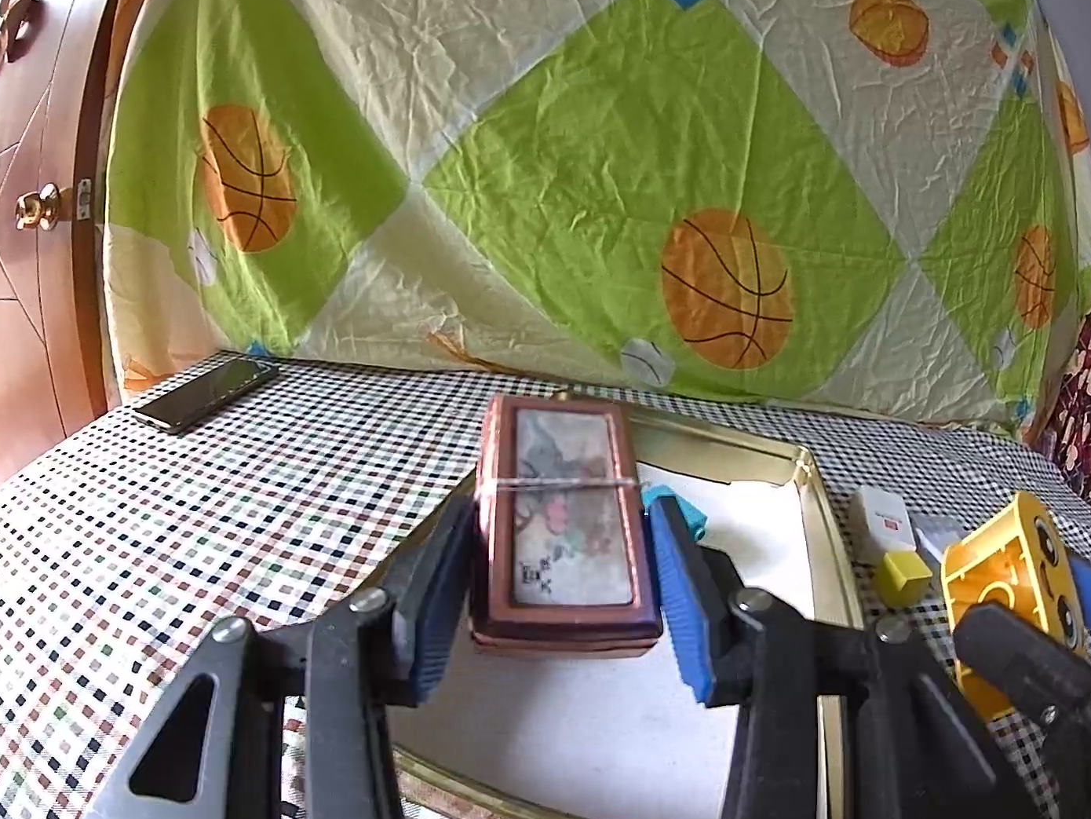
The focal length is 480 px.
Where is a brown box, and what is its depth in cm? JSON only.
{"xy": [560, 578], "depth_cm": 10.0}
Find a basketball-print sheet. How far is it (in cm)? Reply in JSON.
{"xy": [703, 124], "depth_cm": 39.2}
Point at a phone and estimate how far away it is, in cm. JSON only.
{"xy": [211, 390], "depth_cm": 36.9}
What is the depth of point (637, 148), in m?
0.400
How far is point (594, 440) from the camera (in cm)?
13.2
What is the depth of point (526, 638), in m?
0.092
